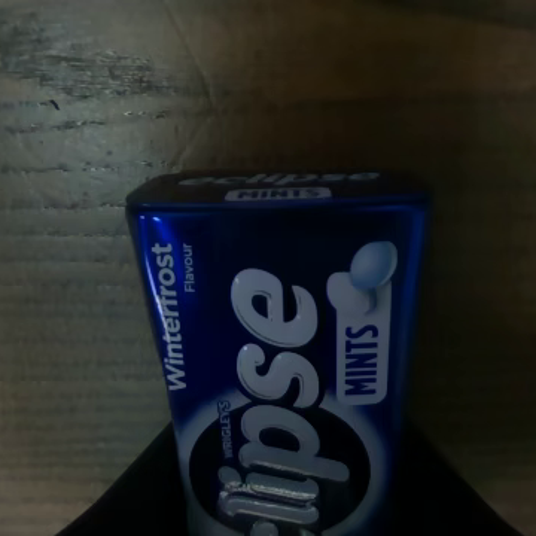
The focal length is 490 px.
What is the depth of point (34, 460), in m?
0.103
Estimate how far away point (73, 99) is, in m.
0.079
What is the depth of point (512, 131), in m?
0.081
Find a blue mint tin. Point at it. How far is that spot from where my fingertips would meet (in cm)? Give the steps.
Where the fingertips would meet: pixel (304, 422), depth: about 9.9 cm
Blue mint tin: pixel (283, 358), depth: about 6.5 cm
Ahead = object depth - fingertip depth = 6.5 - 9.9 = -3.4 cm
Right of the fingertips: about -0.3 cm
Down from the fingertips: about -1.9 cm
Distance = sqrt(ahead^2 + right^2 + down^2) = sqrt((-3.4)^2 + (-0.3)^2 + (-1.9)^2) = 3.9 cm
